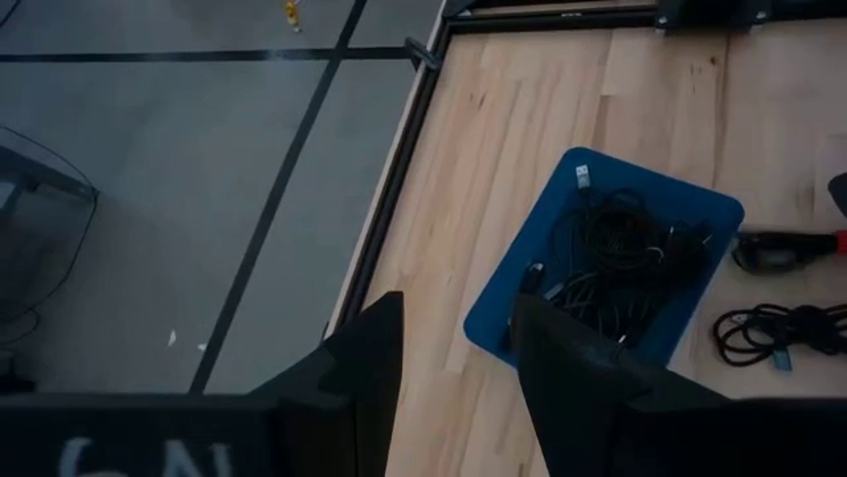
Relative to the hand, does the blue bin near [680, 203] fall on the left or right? right
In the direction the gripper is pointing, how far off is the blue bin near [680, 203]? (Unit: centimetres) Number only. 35.1
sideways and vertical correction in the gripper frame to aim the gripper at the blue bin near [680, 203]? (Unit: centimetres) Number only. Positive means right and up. [26.4, -6.2]
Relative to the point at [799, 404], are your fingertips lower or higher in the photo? higher
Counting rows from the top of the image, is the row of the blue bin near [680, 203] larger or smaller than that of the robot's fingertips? smaller
